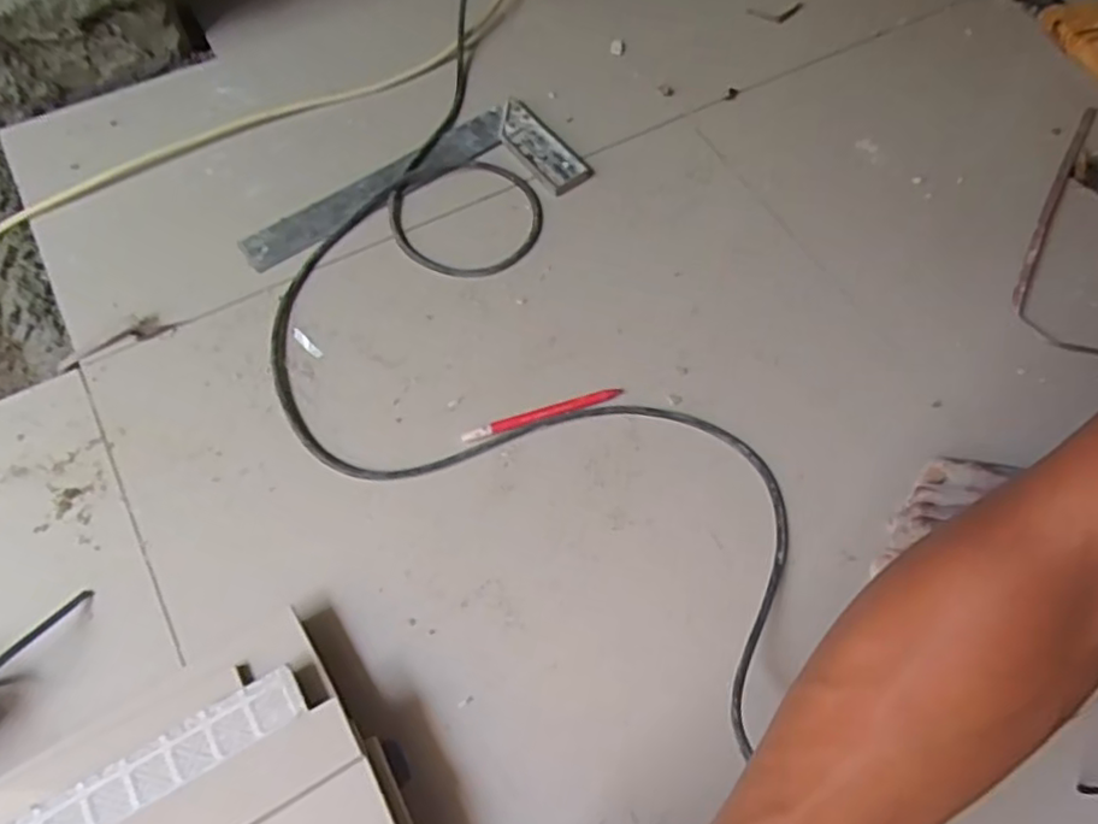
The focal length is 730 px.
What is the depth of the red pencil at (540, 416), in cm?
58.9
